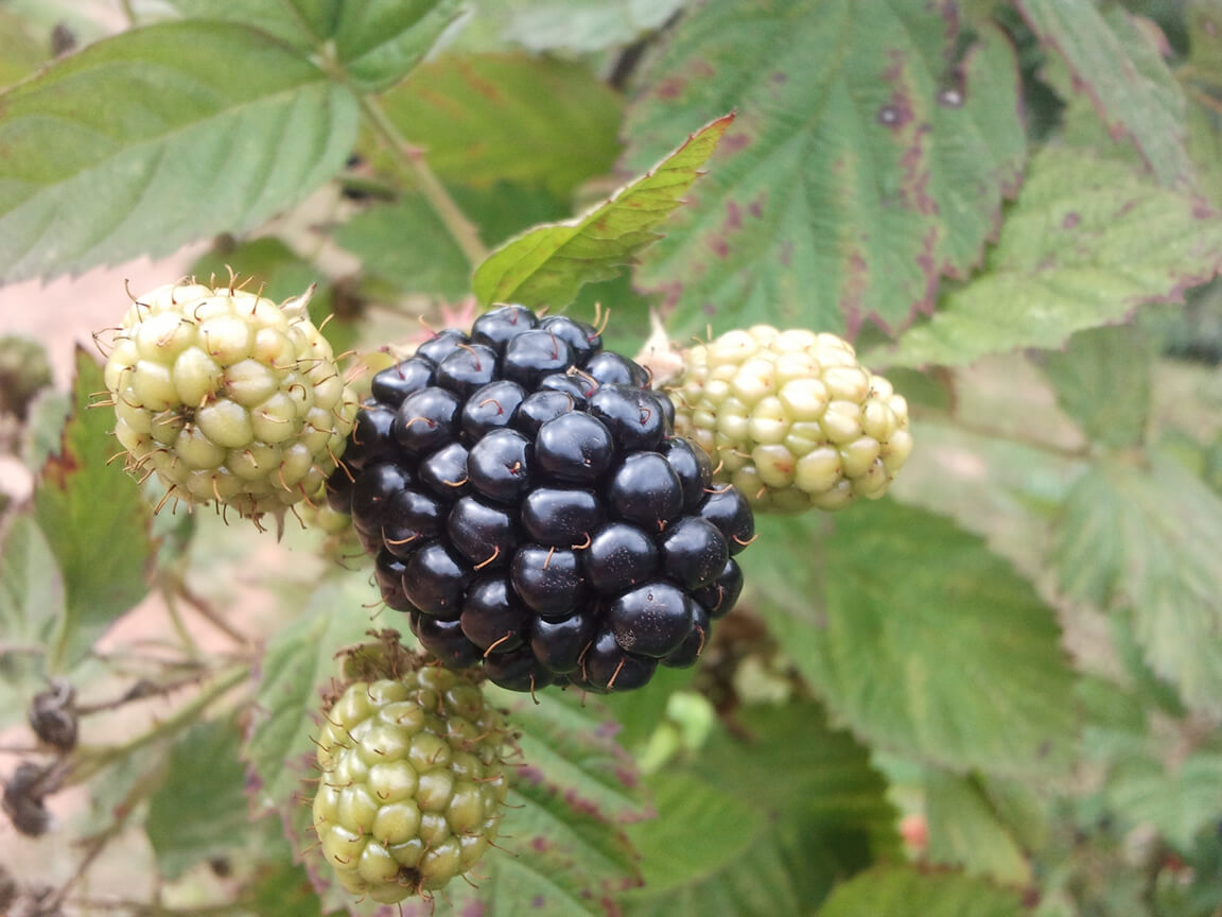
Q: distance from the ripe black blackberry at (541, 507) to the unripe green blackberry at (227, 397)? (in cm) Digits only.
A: 1.7
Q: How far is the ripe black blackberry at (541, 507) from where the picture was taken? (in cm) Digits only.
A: 6.3
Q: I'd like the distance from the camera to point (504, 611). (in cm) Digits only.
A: 6.4
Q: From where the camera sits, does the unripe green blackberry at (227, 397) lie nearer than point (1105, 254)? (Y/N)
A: Y
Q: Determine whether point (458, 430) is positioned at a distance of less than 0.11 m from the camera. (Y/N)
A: Y
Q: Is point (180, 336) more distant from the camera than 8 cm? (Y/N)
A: N
